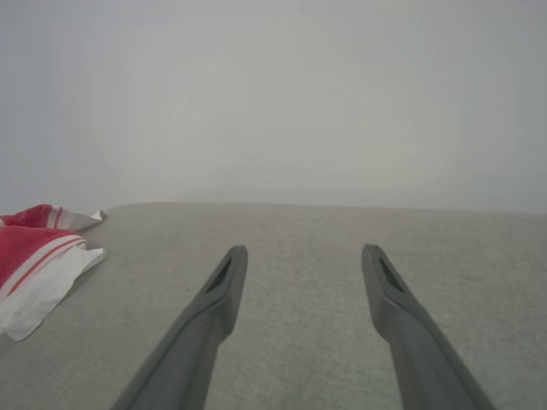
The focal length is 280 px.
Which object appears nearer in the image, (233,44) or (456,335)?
(456,335)

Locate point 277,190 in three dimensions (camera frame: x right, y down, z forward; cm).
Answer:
(0.7, -2.8, 53.7)

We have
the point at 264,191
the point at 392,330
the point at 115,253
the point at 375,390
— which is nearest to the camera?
the point at 392,330

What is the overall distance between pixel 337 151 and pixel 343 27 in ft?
0.560

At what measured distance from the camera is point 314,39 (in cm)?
36.8

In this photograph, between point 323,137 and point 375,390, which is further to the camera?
point 323,137

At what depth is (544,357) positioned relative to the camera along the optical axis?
0.131 m

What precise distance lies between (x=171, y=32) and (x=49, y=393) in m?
0.490

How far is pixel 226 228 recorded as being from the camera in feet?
1.177

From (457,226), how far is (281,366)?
0.190 meters

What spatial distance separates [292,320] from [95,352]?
0.552ft

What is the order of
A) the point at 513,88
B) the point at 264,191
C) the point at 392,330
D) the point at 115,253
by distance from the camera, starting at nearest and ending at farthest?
the point at 392,330 → the point at 513,88 → the point at 115,253 → the point at 264,191

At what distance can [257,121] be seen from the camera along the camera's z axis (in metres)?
0.477

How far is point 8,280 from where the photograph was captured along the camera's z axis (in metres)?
0.321

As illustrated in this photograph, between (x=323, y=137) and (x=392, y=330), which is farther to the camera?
(x=323, y=137)

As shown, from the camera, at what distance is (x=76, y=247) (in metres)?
0.367

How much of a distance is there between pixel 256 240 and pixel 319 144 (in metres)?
0.215

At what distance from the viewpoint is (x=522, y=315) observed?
0.153 metres

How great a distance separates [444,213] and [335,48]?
254mm

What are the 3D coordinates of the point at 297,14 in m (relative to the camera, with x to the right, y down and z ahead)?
(0.031, -0.252, 0.363)

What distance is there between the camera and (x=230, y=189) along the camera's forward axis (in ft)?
1.935

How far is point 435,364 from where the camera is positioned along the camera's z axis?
5.9 centimetres

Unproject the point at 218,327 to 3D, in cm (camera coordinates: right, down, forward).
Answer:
(-1.6, 3.6, 8.3)
